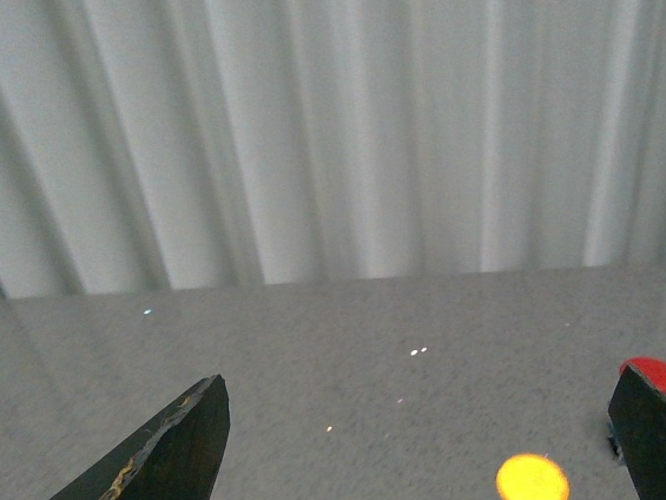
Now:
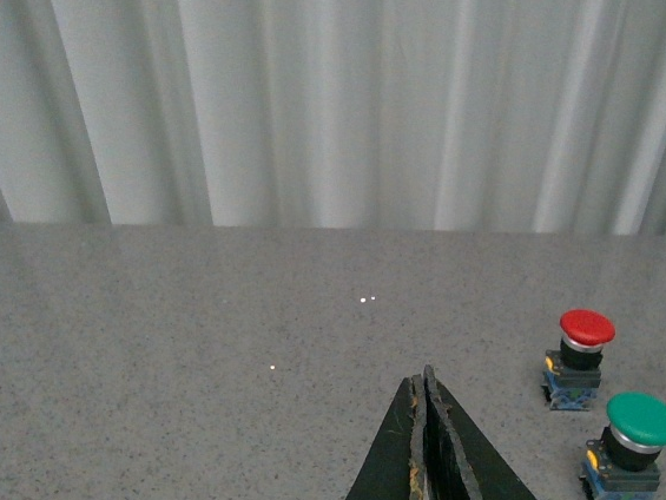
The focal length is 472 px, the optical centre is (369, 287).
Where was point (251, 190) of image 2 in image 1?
[299, 247]
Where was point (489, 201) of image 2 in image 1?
[535, 238]
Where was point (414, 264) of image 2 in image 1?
[463, 310]
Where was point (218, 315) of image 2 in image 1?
[274, 376]
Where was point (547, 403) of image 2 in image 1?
[615, 458]
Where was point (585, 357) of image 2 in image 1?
hidden
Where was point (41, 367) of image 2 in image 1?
[115, 438]
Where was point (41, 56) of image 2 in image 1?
[107, 145]
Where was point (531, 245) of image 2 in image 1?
[583, 280]
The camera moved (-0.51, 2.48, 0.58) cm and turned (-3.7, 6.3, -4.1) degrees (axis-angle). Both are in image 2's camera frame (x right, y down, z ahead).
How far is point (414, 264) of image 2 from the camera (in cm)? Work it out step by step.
Same point in image 1: (463, 310)
Lens distortion: small
Without the rotation = (463, 310) rotated by (3.7, -6.3, 4.1) degrees = (409, 284)
Shift in y = 284 - 264 = 20 px
Pixels from centre = 284 - 287 = -3 px
Depth = (focal length * move down - pixels from centre * move ahead) / shift = (472 * 2.48 - (-3) * 0.58) / 20 = (1170.56 - (-1.74)) / 20 = 1172.3 / 20 = 58.6 cm
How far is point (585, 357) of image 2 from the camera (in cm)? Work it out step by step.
Same point in image 1: hidden, so can't triangulate
Depth by eye ≈ 34.2 cm
